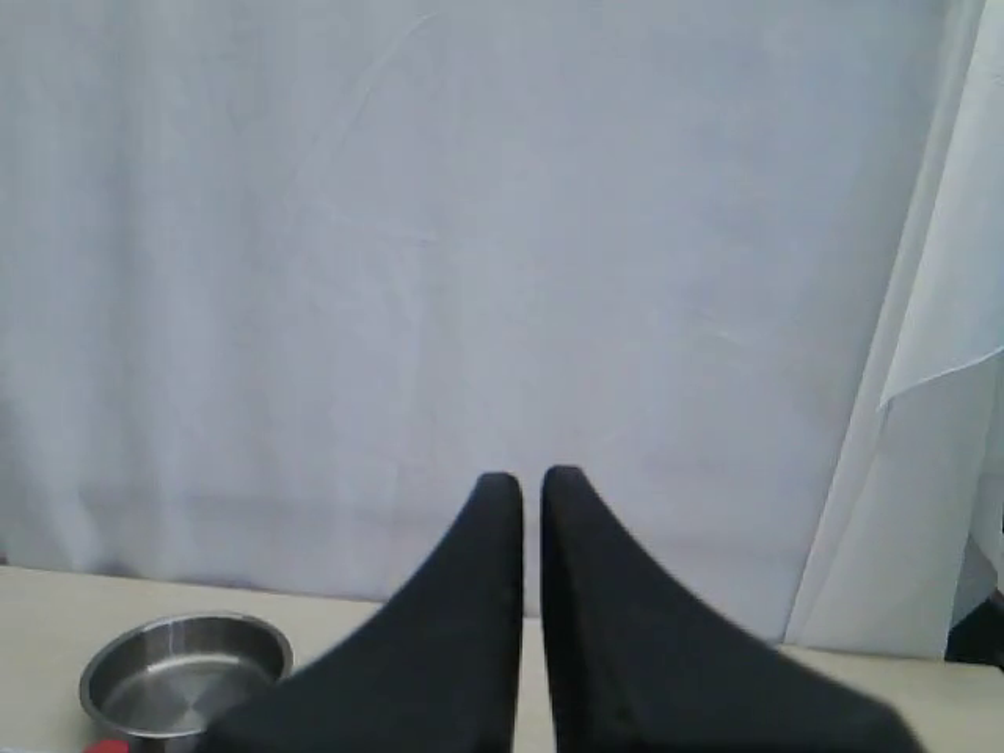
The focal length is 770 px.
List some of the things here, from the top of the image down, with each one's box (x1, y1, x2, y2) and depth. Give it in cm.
- white curtain: [0, 0, 1004, 656], 83.7 cm
- stainless steel bowl: [78, 613, 292, 753], 74.7 cm

